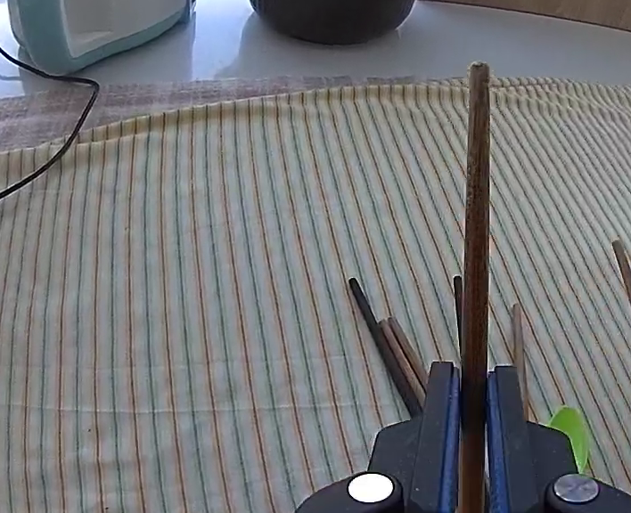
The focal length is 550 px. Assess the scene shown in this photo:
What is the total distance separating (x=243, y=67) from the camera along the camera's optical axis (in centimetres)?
39.5

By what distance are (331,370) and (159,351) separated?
80mm

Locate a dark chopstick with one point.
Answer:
(477,215)

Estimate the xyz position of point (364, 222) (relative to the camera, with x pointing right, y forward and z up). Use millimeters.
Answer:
(27, 306, 19)

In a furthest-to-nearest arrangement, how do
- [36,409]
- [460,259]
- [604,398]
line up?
[460,259], [604,398], [36,409]

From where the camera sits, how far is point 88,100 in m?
0.35

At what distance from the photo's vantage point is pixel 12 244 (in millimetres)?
273

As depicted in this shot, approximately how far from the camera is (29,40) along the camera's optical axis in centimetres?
30.5

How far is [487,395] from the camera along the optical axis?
10.8 cm

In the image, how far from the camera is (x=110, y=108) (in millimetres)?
347

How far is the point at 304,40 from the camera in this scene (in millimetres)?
421

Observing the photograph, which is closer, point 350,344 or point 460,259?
point 350,344

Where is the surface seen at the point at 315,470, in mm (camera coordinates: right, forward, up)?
(-4, 219, -89)

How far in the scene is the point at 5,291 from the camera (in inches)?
10.06

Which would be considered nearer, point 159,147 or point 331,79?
point 159,147

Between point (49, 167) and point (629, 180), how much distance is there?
0.40 meters

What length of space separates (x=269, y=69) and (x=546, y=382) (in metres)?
0.29

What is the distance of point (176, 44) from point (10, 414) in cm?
30.2
